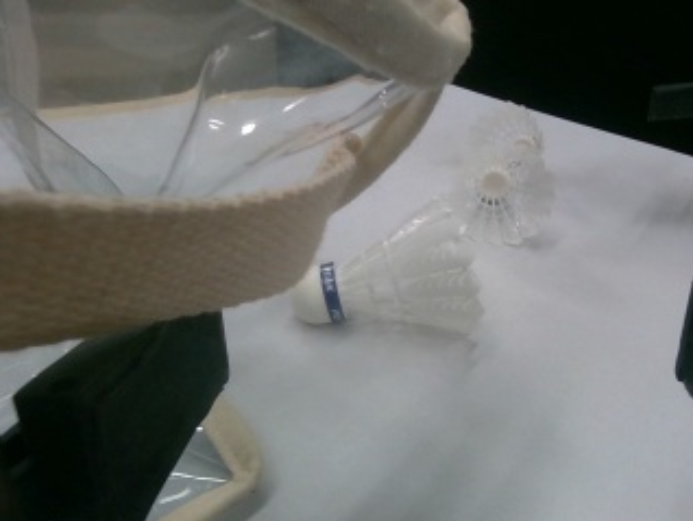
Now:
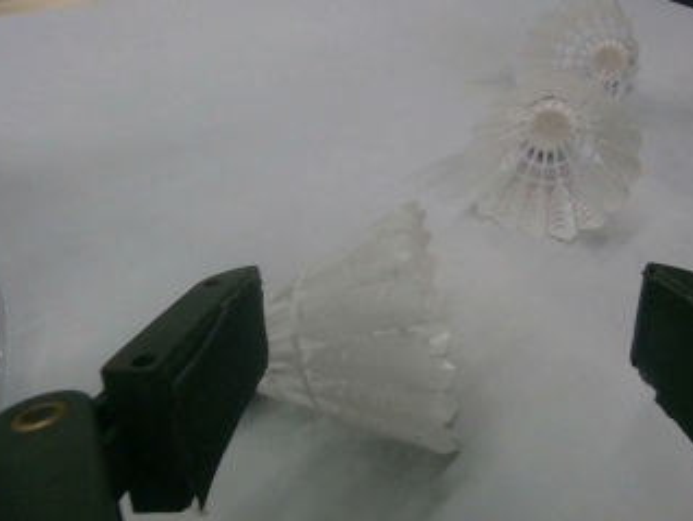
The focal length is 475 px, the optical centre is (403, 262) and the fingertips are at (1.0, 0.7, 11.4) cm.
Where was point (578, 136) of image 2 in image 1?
[513, 186]
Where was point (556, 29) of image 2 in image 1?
[488, 127]
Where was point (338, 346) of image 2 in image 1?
[425, 280]
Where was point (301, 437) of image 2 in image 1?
[381, 341]
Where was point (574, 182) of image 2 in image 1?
[514, 213]
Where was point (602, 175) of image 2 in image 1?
[533, 205]
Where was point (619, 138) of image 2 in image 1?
[542, 181]
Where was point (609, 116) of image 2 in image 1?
[533, 171]
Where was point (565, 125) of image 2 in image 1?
[504, 181]
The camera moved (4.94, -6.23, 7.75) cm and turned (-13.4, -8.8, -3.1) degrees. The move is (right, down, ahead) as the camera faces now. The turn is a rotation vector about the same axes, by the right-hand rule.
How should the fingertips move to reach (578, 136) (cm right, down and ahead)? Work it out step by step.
In image 1: (513, 186)
Lens distortion: small
With the camera's turn undone = (513, 186) rotated by (13.4, 8.8, 3.1) degrees = (612, 67)
Disparity in y = 67 − 136 = -69 px
Pixels from centre = 67 − 262 = -195 px
Depth = (focal length × move down − pixels from centre × move ahead) ÷ disparity = (475 × (-6.23) − (-195) × 7.75) ÷ (-69) = (-2959.25 − (-1511.25)) ÷ (-69) = -1448 ÷ (-69) = 21.0 cm
Right of the camera = (x − centre x) × depth ÷ focal length = (578 − 403) × 21.0 ÷ 475 = 7.7 cm
Down from the camera = (y − centre y) × depth ÷ focal length = (136 − 262) × 21.0 ÷ 475 = -5.6 cm
From the fingertips = (right, down, depth) − fingertips = (7.7, -5.6, 21.0) − (1.0, 0.7, 11.4) = (6.7, -6.3, 9.6) cm
Between the fingers? no
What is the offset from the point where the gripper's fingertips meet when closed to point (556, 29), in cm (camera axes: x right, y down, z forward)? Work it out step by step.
In image 1: (488, 127)
Lens distortion: small
With the camera's turn undone = (488, 127) rotated by (13.4, 8.8, 3.1) degrees = (591, -6)
Disparity in x = 591 − 556 = 35 px
Pixels from centre = 591 − 403 = 188 px
Depth = (focal length × move right − pixels from centre × move ahead) ÷ disparity = (475 × 4.94 − 188 × 7.75) ÷ 35 = (2346.5 − 1457) ÷ 35 = 889.5 ÷ 35 = 25.4 cm
Right of the camera ≈ 8.3 cm
Down from the camera ≈ -12.6 cm
From the fingertips = (right, down, depth) − fingertips = (8.3, -12.6, 25.4) − (1.0, 0.7, 11.4) = (7.3, -13.3, 14.0) cm
Between the fingers? no
